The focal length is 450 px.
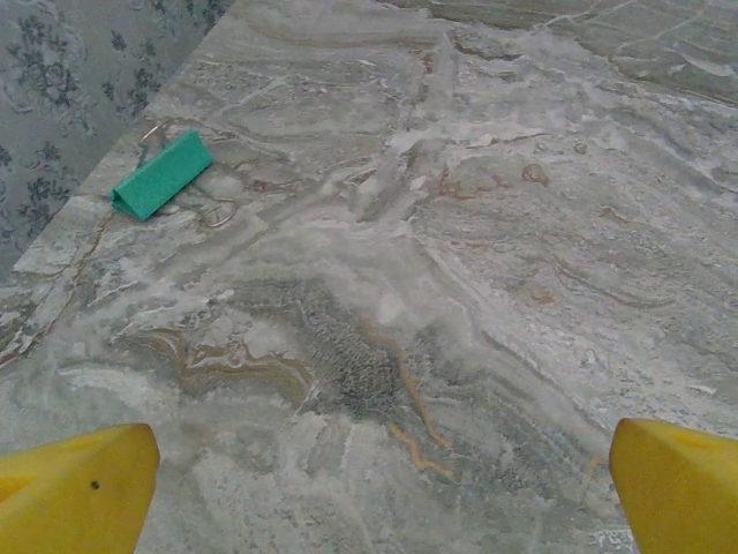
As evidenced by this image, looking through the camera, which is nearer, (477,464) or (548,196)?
(477,464)

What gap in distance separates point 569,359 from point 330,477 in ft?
0.335

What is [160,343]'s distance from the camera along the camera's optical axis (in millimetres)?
189

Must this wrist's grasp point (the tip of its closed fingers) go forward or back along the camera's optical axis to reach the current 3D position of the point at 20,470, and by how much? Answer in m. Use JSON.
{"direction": "back", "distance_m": 0.021}

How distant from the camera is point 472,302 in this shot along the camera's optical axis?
0.194 meters

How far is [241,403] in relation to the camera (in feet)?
0.570

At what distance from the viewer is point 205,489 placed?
0.516 feet

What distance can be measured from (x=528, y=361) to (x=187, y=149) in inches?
7.67

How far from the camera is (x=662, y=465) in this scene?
3.02 inches

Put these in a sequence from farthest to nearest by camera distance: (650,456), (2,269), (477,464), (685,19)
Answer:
(685,19)
(2,269)
(477,464)
(650,456)

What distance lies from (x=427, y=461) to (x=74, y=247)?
19.3cm

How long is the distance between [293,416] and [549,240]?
0.138 metres

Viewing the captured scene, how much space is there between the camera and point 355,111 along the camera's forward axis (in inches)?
10.56

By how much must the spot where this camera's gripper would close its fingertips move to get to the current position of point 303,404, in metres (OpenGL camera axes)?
(-0.028, -0.013, -0.080)

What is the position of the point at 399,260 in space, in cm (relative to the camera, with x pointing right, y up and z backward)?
(1.1, 0.8, -20.8)

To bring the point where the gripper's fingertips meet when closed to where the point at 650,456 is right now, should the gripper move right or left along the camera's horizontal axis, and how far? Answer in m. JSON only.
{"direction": "right", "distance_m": 0.048}

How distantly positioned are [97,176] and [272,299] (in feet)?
0.441

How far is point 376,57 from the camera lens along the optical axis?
0.978 ft

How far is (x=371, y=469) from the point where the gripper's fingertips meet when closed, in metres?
0.074

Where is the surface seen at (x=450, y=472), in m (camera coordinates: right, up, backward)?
(0.026, -0.068, -0.158)

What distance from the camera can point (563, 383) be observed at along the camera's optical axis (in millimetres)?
174

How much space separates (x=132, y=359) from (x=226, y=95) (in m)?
0.176

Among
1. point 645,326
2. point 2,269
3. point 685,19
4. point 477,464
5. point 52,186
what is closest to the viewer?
point 477,464

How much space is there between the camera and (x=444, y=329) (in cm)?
18.8

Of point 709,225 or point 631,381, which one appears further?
point 709,225

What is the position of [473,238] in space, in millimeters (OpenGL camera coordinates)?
(46, 19, -213)

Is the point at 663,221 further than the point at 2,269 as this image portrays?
No
